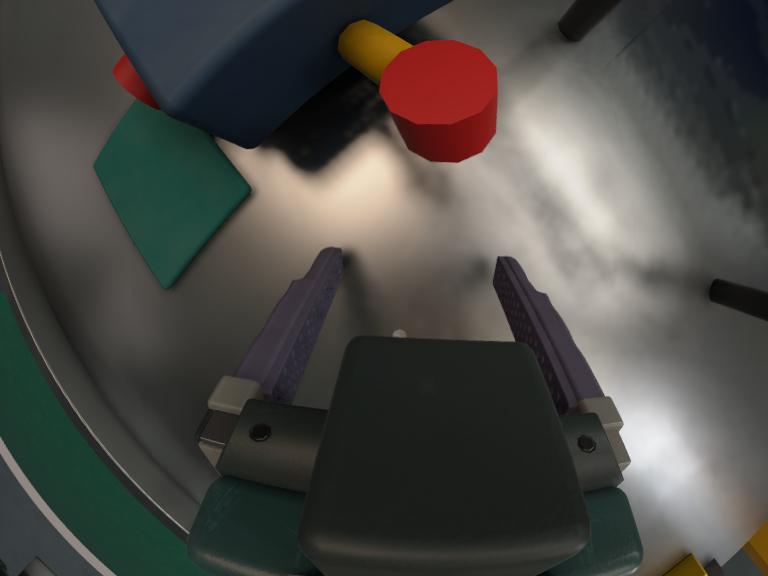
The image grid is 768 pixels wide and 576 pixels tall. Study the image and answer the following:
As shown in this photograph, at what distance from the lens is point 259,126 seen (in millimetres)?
123

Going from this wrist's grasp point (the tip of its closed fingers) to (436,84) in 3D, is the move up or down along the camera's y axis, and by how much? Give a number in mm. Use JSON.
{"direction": "up", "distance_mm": 47}

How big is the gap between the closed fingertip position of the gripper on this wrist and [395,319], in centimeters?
4.0

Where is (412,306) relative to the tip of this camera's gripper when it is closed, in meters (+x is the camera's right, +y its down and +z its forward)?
(-0.002, 0.023, 0.021)

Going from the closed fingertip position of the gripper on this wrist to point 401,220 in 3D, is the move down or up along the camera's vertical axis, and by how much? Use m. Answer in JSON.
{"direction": "up", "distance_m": 0.026}

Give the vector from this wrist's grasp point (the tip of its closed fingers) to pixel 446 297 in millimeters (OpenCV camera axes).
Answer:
(18, 17, 19)

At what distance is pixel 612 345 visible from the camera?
0.185 m

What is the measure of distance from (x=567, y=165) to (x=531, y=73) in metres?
0.064

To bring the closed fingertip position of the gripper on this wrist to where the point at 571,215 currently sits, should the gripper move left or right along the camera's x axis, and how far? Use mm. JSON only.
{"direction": "right", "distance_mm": 97}

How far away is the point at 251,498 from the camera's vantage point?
4.3cm

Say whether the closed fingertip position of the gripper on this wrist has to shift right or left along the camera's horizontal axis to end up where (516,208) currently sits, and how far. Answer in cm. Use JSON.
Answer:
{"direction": "right", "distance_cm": 5.9}

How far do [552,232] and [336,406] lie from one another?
0.180m

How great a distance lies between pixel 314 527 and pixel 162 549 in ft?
10.794

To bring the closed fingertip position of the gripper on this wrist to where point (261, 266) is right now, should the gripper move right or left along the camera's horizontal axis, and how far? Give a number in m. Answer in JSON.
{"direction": "left", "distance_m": 0.095}

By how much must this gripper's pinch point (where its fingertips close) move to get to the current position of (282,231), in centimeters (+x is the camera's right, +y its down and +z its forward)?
(-8.0, -2.2, 1.7)

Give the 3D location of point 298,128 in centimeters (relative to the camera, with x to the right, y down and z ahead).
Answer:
(-5.1, -9.6, 17.2)

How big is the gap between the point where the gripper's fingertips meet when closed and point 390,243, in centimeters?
2.5

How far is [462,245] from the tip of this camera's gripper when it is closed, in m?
0.032

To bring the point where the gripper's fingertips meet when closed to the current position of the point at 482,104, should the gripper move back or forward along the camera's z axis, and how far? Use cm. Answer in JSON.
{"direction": "back", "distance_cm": 9.2}

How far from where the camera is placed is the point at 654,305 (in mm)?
177
